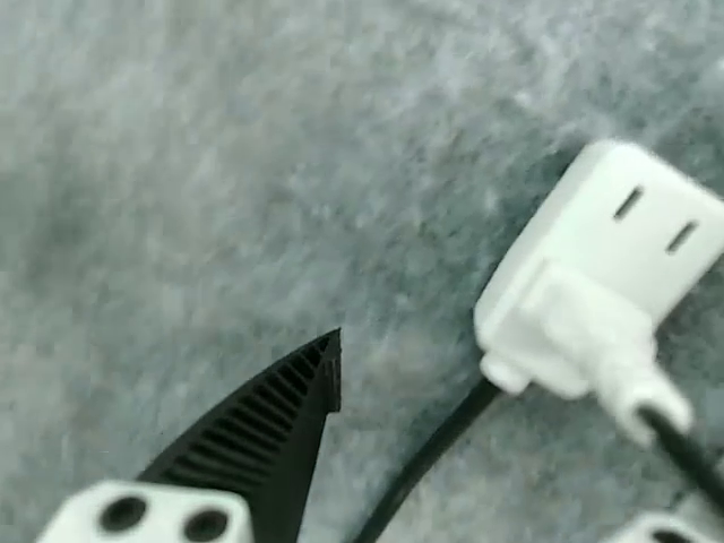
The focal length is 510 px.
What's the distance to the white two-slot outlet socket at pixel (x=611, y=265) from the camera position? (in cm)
Close to 10.0 cm.
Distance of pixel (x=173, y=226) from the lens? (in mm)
Approximately 132 mm.
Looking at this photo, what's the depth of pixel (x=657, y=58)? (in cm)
Its depth is about 10.5 cm.
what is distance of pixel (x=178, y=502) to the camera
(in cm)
Looks like 7.4 cm.
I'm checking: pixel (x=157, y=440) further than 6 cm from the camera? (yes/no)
yes
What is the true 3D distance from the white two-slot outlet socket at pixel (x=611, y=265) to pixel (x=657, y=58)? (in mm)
About 44 mm, straight-line.
